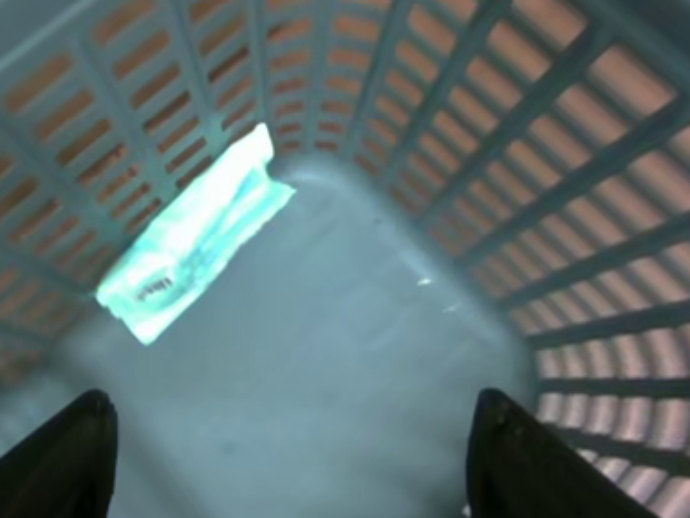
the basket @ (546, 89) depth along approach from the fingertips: 5.6 in
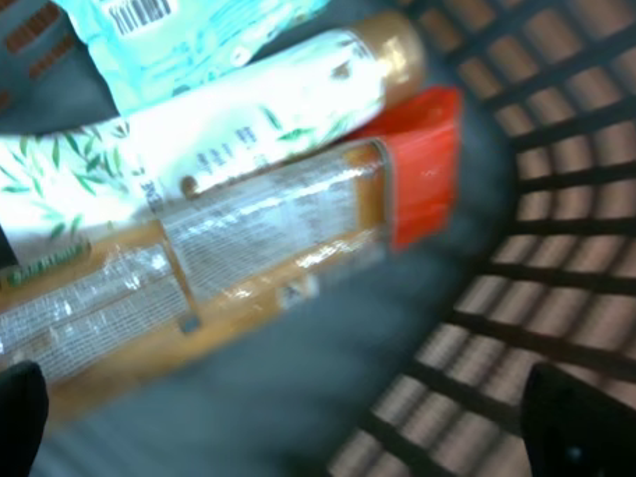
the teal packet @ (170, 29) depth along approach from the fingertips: 5.7 in
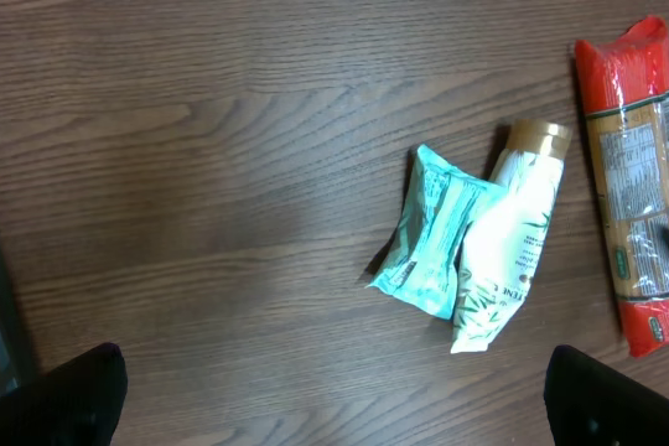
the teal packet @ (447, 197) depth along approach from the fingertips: 9.0 in
